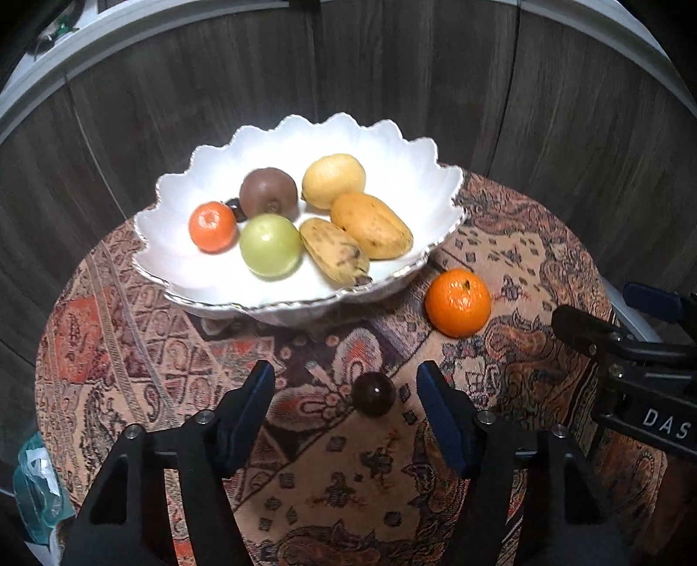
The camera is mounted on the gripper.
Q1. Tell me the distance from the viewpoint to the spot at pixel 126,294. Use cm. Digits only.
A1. 21.1

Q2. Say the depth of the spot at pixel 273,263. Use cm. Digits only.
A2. 19.0

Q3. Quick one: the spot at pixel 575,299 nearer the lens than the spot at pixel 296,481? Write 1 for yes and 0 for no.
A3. 0

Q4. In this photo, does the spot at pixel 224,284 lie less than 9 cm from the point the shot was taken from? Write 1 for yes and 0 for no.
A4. 0

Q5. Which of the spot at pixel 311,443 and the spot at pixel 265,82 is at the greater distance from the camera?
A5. spot at pixel 265,82

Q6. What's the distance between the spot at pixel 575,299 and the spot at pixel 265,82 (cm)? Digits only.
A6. 57.4

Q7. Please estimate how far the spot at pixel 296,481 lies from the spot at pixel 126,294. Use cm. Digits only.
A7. 24.4

